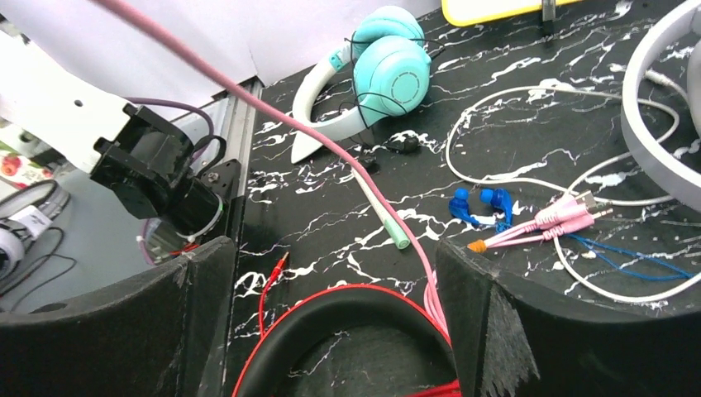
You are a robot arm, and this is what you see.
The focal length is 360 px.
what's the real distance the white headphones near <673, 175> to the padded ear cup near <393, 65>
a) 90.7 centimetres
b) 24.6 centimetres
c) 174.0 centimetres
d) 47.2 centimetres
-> b) 24.6 centimetres
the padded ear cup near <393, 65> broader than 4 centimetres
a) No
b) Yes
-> b) Yes
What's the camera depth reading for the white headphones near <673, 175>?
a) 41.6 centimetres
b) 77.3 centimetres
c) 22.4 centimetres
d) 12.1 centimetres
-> c) 22.4 centimetres
